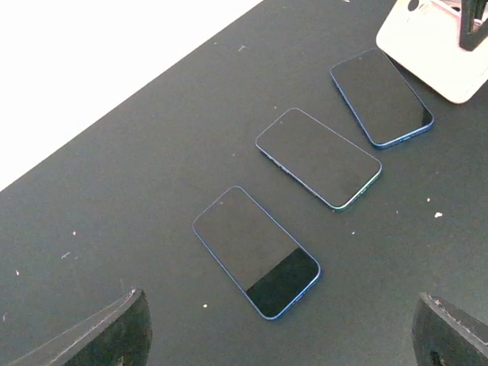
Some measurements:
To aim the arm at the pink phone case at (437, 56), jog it 175 millimeters to the right and 41 millimeters up.
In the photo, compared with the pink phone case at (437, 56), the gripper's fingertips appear lower.
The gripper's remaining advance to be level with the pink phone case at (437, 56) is 358 millimeters.
